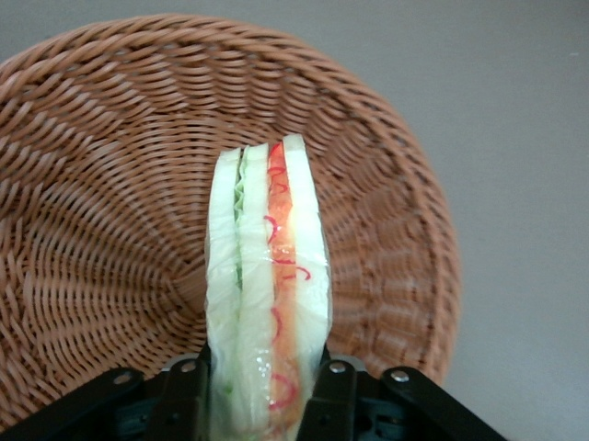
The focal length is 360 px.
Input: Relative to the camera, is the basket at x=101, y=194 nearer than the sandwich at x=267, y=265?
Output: No
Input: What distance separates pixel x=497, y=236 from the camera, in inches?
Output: It's 10.8 inches away.
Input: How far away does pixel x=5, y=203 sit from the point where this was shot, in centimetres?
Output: I'd estimate 19.5 centimetres.
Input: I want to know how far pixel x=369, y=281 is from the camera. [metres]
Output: The camera is 0.239 metres from pixel x=369, y=281.
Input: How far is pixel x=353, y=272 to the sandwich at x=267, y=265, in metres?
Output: I'd say 0.110 metres.
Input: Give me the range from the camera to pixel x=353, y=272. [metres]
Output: Approximately 0.235 metres.
